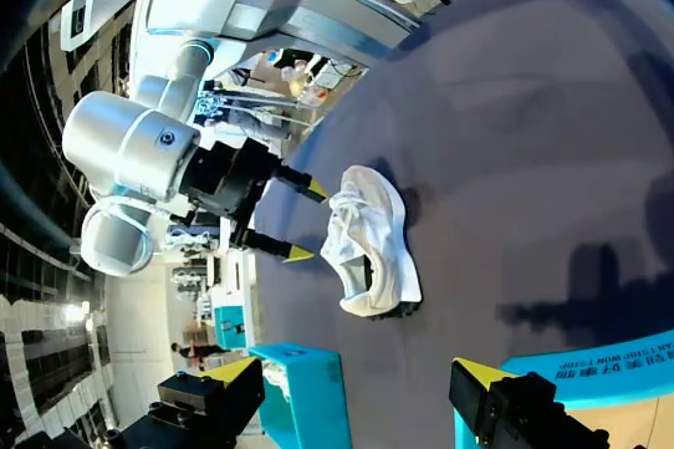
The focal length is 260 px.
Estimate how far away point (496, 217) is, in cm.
30.9
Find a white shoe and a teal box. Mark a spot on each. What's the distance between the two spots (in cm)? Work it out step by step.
White shoe: at (366, 251), depth: about 38.0 cm
Teal box: at (307, 425), depth: about 50.7 cm
Difference in the image plane: about 40.4 cm
Depth difference = 50.7 - 38.0 = 12.7 cm
Distance = sqrt(difference in the image plane^2 + depth difference^2) = sqrt(40.4^2 + 12.7^2) = 42.3 cm
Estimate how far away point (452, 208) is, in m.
0.366
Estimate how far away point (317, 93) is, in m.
2.213
